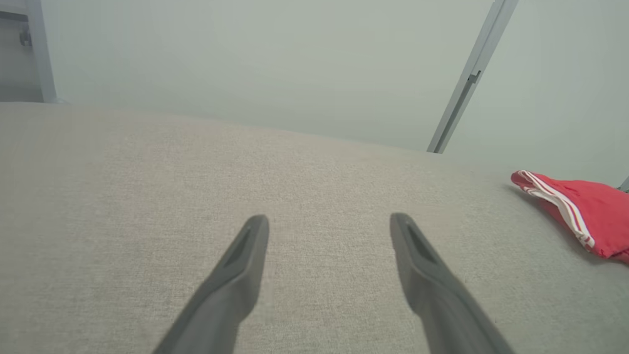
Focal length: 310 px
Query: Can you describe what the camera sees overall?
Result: Two dark gripper fingers reach over a mostly empty beige surface. A piece of red fabric with white trim lies at the right edge, partly out of view. Behind the surface are pale, smooth panels with a greyish metal strip between them.
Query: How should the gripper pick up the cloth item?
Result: Pinch a raised fold and lift gently.
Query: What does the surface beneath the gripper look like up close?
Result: It is a plain beige-grey surface with a fine, grainy texture.
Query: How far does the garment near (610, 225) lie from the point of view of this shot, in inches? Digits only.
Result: 15
